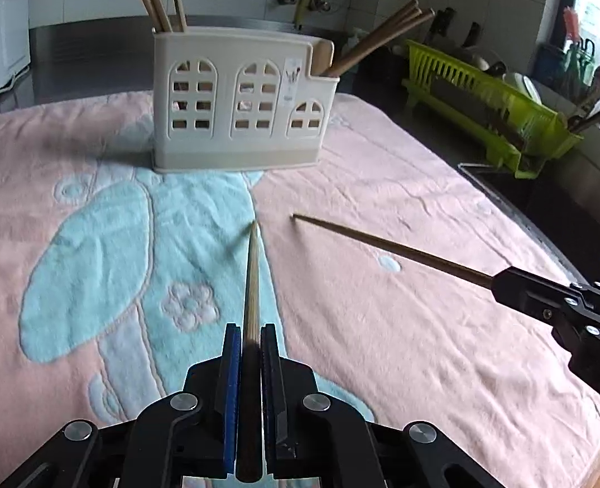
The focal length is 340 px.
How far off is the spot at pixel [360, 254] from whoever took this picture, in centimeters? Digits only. 29.8
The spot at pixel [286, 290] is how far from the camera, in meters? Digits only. 0.248
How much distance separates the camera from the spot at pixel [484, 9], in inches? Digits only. 32.2
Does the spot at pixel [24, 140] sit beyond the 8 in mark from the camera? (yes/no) yes
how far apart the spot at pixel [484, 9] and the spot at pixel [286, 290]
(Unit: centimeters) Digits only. 117.2
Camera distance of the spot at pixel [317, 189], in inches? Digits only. 14.0
